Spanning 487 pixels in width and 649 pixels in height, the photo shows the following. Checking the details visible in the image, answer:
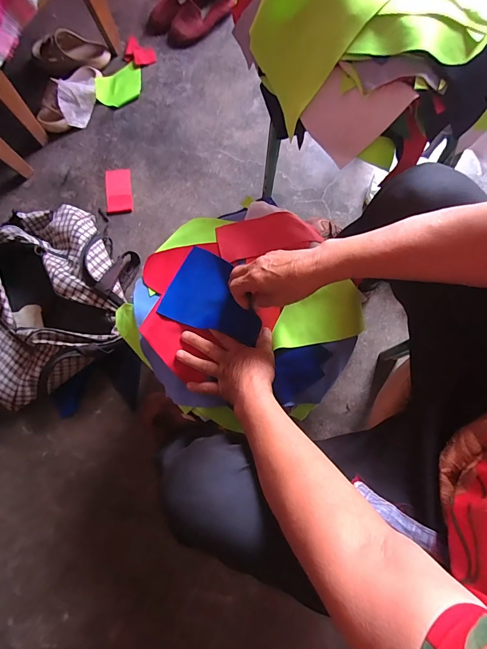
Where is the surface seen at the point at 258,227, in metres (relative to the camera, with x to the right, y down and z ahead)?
(0.023, -0.151, 0.544)

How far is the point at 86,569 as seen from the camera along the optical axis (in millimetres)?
728

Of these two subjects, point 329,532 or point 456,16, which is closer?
point 329,532

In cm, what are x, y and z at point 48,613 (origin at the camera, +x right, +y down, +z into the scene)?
(-39.1, 58.0, 70.3)

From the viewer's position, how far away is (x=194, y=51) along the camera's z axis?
1039 millimetres

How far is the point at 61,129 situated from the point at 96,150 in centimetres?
11.6

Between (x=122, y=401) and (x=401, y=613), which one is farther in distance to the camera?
(x=122, y=401)

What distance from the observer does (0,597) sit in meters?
0.719

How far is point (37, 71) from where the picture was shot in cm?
102.3

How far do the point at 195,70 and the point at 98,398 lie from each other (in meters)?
0.956

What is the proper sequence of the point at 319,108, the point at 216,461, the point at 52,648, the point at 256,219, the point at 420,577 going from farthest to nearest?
the point at 52,648
the point at 256,219
the point at 319,108
the point at 216,461
the point at 420,577

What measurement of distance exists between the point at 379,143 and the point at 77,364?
681 mm

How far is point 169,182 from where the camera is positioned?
36.69 inches

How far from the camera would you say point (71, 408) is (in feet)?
2.652

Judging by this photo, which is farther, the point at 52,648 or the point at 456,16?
the point at 52,648

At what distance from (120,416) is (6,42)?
781 millimetres

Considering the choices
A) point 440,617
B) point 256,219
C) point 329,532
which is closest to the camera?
point 440,617

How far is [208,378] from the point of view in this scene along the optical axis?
1.612ft

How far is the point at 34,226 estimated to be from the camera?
86.0cm

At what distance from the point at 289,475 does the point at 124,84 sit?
1.151 metres

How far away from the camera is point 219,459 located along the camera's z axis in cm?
36.4

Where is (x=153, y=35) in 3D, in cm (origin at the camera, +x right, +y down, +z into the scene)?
(-26.8, -86.2, 104.6)

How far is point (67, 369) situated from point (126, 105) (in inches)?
30.09
